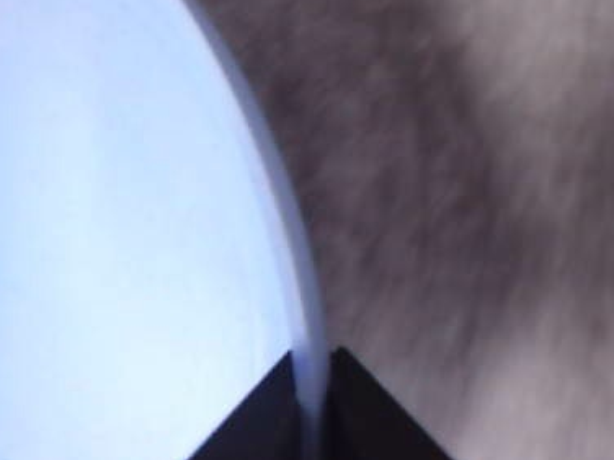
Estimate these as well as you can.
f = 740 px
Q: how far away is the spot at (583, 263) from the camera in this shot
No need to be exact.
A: 0.12 meters.
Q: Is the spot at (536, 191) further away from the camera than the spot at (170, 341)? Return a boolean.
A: False
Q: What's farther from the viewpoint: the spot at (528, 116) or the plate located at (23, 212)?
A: The plate located at (23, 212).
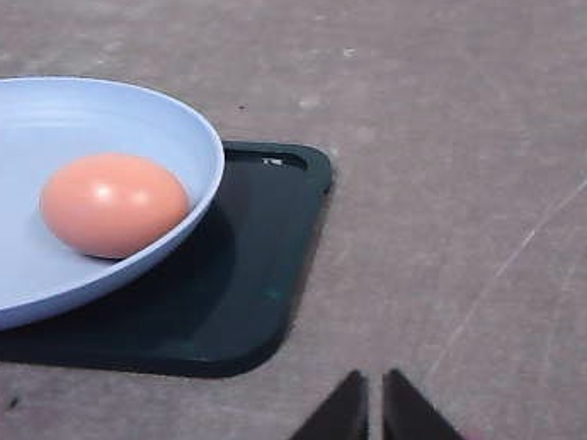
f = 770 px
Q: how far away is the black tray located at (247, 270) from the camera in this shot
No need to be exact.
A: 0.33 meters.
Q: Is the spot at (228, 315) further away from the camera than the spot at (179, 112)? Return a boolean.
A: False
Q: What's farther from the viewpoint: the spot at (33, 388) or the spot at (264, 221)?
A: The spot at (264, 221).
